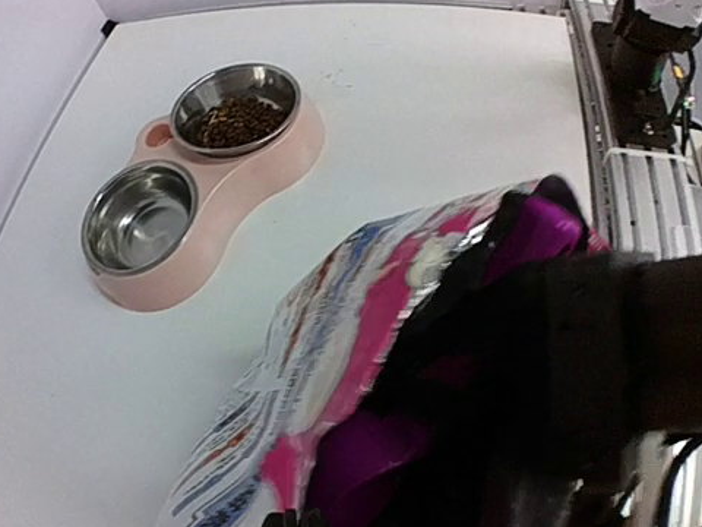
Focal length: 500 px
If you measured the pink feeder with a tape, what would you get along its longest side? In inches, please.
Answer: 11.6
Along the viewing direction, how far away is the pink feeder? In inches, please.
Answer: 19.5
